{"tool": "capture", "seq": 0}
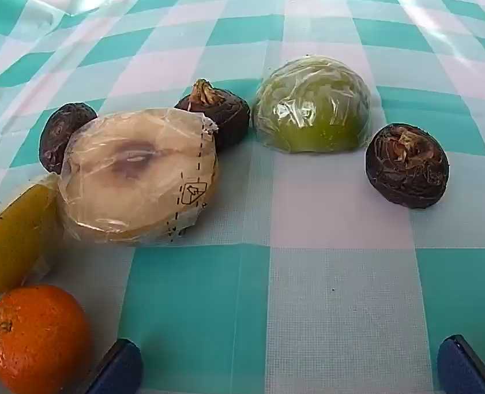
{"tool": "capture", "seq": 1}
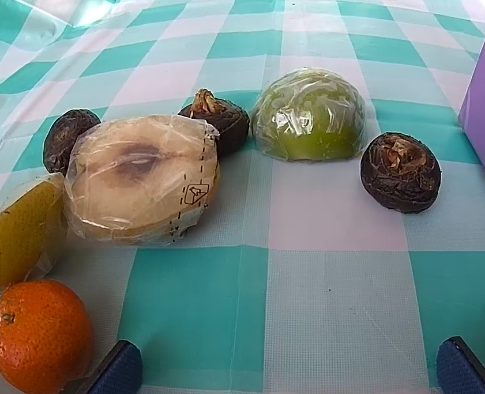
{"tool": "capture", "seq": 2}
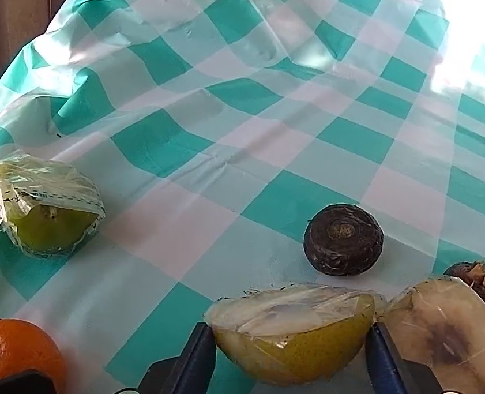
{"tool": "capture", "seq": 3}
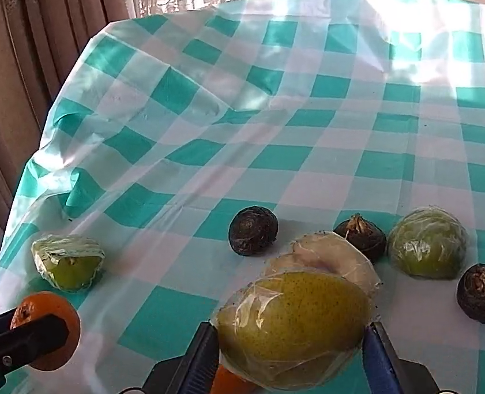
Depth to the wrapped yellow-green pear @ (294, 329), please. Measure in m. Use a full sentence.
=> Along the camera's viewing axis, the wrapped yellow-green pear @ (294, 329) is 0.099 m out.
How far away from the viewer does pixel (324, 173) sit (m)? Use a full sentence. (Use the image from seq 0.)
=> Pixel (324, 173) sits 0.153 m from the camera.
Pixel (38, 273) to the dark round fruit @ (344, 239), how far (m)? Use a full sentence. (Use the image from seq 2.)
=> Taking depth into account, pixel (38, 273) and the dark round fruit @ (344, 239) are 0.156 m apart.
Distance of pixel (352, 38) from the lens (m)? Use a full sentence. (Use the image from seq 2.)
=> Seen from the camera, pixel (352, 38) lies at a depth of 0.463 m.
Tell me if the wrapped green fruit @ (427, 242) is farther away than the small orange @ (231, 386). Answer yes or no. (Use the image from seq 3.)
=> yes
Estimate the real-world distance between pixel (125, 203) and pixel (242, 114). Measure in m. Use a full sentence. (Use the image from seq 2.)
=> Between pixel (125, 203) and pixel (242, 114), the distance is 0.138 m.
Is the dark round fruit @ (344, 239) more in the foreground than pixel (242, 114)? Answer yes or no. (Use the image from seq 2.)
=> yes
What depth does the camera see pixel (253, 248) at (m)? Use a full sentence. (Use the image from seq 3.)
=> The distance between the lens and pixel (253, 248) is 0.248 m.
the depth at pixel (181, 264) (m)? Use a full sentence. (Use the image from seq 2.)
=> The depth of pixel (181, 264) is 0.173 m.
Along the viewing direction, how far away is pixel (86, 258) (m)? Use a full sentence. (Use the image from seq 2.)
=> From the look of it, pixel (86, 258) is 0.170 m from the camera.
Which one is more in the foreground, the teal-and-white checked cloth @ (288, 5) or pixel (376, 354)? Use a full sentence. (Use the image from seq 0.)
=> Depth-wise, of the teal-and-white checked cloth @ (288, 5) and pixel (376, 354), the nearer is pixel (376, 354).
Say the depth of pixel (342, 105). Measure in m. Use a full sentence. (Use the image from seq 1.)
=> The distance between the lens and pixel (342, 105) is 0.152 m.
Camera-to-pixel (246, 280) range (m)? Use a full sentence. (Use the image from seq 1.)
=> The z-distance from the camera to pixel (246, 280) is 0.129 m.
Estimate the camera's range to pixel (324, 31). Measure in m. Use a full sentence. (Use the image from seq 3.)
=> Relative to the camera, pixel (324, 31) sits at a depth of 0.570 m.
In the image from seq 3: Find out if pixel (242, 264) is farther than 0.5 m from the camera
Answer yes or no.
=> no
